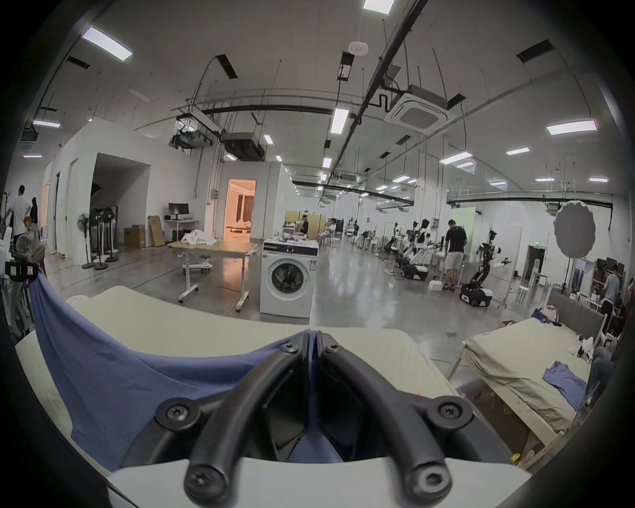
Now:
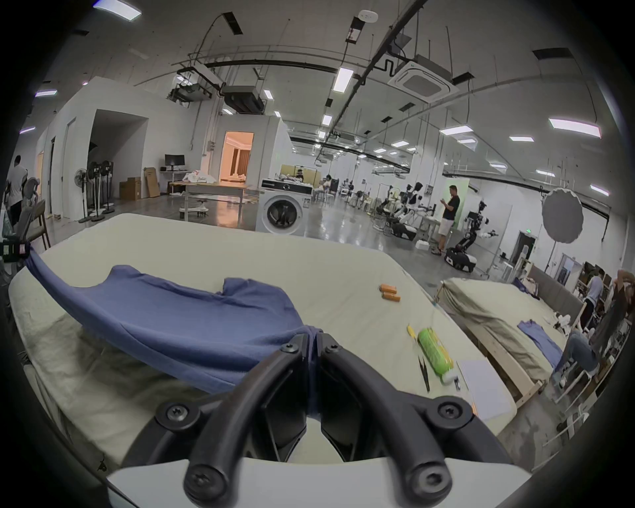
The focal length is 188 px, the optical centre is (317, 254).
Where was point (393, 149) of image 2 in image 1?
[394, 184]
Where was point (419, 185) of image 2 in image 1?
[425, 221]
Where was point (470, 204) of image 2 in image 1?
[479, 234]
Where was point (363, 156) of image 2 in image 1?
[365, 194]
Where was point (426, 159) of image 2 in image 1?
[429, 191]
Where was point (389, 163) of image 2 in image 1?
[391, 198]
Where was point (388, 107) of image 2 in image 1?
[385, 142]
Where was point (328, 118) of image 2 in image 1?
[328, 160]
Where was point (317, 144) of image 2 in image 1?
[320, 186]
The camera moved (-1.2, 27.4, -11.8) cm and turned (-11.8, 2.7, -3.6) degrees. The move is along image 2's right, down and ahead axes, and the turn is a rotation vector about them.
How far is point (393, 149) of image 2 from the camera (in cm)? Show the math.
In image 1: (394, 184)
Lens distortion: too large to triangulate
Depth ≈ 727.3 cm
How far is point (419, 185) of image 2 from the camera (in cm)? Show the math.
In image 1: (425, 221)
Lens distortion: too large to triangulate
Depth ≈ 421.5 cm
